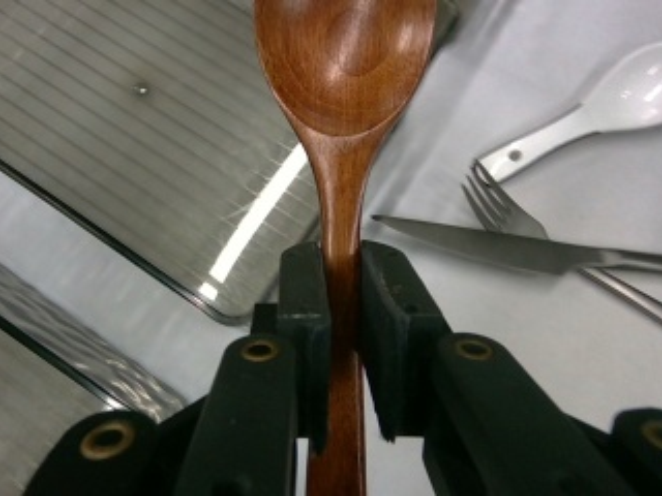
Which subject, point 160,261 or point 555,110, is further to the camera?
point 555,110

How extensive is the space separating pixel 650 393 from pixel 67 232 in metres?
0.302

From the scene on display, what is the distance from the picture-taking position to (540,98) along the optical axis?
0.862ft

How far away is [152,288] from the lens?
0.219 m

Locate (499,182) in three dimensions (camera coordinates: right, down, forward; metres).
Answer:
(0.090, -0.035, 0.247)

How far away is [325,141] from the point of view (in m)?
0.089

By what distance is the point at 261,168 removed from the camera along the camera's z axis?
0.236m

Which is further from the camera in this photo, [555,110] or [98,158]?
[555,110]

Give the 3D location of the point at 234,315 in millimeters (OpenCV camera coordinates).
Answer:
(-47, 33, 217)

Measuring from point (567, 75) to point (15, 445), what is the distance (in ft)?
1.139

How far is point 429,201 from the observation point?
242mm

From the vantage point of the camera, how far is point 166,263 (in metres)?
0.221

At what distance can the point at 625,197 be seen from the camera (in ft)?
0.829

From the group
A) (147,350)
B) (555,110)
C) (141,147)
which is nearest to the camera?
(147,350)

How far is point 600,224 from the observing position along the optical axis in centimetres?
24.8

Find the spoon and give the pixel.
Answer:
(344, 94)

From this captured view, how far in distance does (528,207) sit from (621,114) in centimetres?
7.2

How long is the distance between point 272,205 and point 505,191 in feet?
0.411
